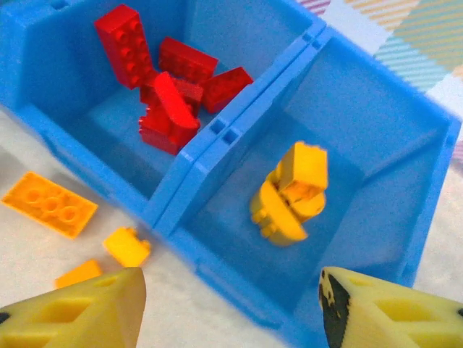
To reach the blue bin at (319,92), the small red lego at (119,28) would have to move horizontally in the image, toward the right.
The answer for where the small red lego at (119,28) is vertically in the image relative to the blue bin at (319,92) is up.
